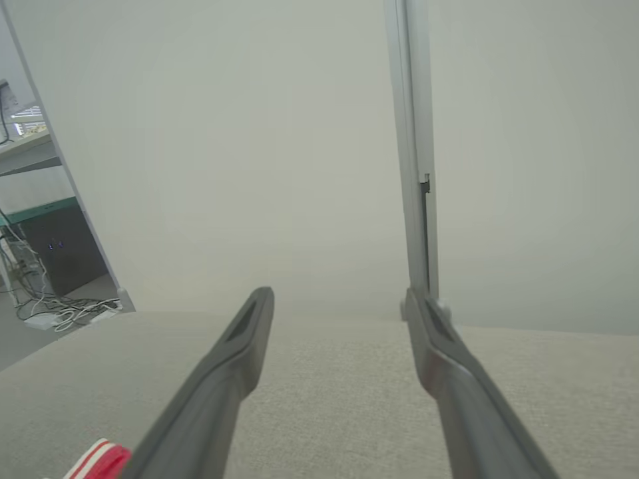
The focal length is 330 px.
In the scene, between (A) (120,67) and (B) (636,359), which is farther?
(A) (120,67)

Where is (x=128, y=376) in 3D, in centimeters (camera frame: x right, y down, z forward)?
(-22.8, 16.3, 38.5)

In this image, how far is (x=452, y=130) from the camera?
0.554 m

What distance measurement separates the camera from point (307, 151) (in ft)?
2.276

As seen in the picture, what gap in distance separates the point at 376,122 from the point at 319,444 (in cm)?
54.1

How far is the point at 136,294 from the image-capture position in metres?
1.108

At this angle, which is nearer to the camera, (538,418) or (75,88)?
(538,418)

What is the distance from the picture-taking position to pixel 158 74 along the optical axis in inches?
30.86

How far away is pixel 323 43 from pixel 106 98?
60.2 cm

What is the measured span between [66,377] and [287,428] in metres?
0.334

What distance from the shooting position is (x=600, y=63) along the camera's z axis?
17.40 inches

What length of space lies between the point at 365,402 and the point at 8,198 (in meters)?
2.532

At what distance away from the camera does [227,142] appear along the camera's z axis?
766 mm

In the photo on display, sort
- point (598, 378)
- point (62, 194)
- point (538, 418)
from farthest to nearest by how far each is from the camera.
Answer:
1. point (62, 194)
2. point (598, 378)
3. point (538, 418)

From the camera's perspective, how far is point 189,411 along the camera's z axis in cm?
6.3

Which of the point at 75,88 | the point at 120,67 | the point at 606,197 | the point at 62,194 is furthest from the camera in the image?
the point at 62,194

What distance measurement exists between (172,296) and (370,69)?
85.1 cm

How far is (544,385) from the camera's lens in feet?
0.850

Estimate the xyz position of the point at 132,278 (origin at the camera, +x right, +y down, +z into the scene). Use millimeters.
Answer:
(-613, 128, 1085)

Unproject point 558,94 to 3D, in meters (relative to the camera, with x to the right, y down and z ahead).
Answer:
(0.348, -0.213, 0.474)

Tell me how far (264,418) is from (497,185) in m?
0.504

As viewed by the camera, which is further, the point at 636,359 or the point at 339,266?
the point at 339,266

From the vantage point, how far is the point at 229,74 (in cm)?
71.1
